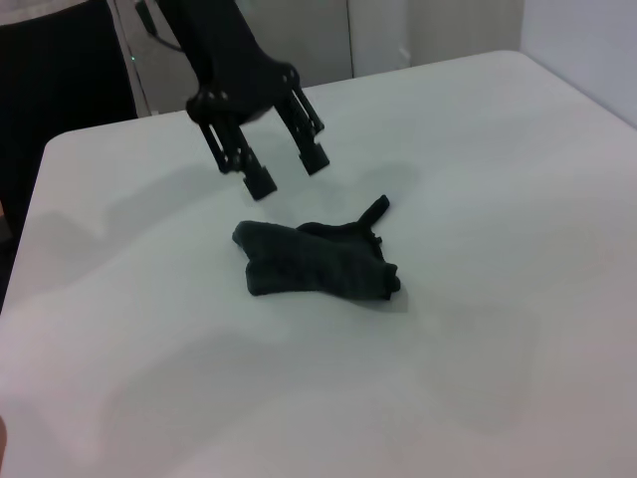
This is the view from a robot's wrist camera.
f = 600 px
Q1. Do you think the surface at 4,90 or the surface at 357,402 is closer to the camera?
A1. Between the surface at 4,90 and the surface at 357,402, the lens is nearest to the surface at 357,402.

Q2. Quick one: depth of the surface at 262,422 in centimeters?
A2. The estimated depth of the surface at 262,422 from the camera is 36.7 cm.

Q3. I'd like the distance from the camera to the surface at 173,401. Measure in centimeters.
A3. The z-distance from the camera to the surface at 173,401 is 38.4 cm.

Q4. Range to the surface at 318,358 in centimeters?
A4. From the lens, the surface at 318,358 is about 40.3 cm away.

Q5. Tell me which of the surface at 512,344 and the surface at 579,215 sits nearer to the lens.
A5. In this photo, of the surface at 512,344 and the surface at 579,215, the one closer to the camera is the surface at 512,344.

